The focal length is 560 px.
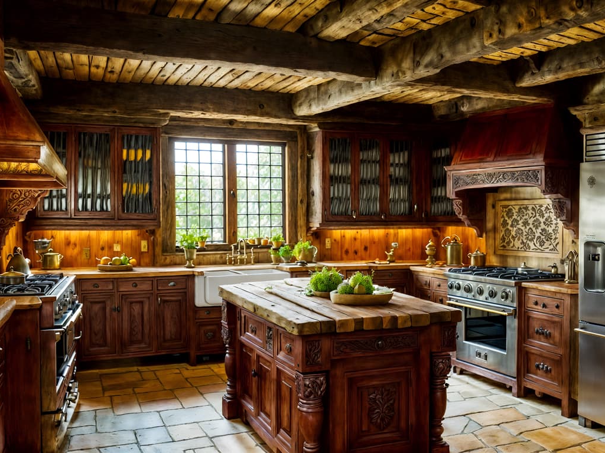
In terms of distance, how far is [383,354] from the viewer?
11.3ft

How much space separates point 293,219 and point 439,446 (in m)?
4.08

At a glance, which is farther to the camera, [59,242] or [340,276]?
[59,242]

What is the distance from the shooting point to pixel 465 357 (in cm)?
583

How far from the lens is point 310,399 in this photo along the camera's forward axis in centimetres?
322

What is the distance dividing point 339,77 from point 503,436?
121 inches

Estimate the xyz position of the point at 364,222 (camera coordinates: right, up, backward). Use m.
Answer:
(0.79, 0.05, -7.18)

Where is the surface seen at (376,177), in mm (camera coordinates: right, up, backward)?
(955, 636, -7251)

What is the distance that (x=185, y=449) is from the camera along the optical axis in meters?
3.94

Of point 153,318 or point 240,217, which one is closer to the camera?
point 153,318

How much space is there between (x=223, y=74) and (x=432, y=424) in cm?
371

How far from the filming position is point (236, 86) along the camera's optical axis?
20.0 ft

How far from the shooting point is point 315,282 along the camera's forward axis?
13.3 ft

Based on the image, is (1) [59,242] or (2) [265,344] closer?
(2) [265,344]

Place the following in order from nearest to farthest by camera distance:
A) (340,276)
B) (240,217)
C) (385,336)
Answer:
(385,336)
(340,276)
(240,217)

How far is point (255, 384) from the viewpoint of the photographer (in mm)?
4134

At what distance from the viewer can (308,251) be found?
6894 mm

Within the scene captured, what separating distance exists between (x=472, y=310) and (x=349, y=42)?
3.03 meters

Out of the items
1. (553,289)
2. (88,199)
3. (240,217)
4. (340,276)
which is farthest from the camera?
(240,217)

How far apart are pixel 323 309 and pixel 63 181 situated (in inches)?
101

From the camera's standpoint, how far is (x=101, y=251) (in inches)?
254

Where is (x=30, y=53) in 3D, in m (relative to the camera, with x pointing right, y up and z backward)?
(-2.24, 1.43, -4.57)

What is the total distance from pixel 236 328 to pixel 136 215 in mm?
2359
